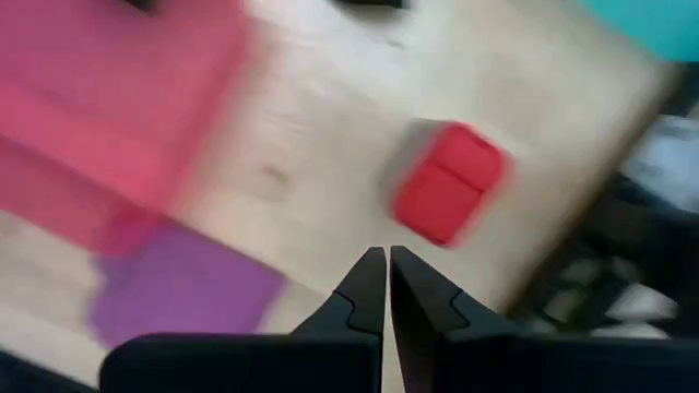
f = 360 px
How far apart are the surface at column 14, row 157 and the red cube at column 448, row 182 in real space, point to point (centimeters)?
30.9 cm

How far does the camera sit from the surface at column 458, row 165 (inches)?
7.5 in

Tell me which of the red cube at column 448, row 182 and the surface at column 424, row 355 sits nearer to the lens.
the surface at column 424, row 355

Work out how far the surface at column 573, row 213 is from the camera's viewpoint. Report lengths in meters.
0.278 m

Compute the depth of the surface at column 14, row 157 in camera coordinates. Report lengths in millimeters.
257 mm

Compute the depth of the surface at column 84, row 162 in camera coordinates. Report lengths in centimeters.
26.9 cm

